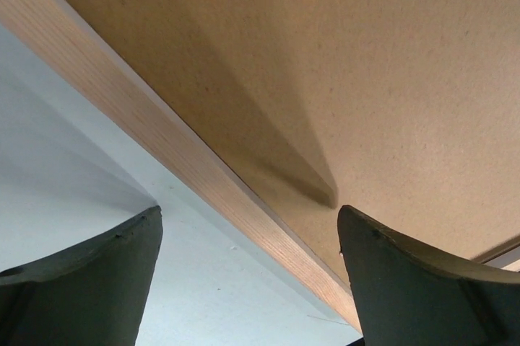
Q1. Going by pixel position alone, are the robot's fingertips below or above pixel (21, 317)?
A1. above

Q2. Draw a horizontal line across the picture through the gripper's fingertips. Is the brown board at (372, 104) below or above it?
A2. above

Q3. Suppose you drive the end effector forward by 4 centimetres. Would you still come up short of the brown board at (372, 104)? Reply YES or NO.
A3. NO

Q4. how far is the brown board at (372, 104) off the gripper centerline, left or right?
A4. 51 millimetres to the right

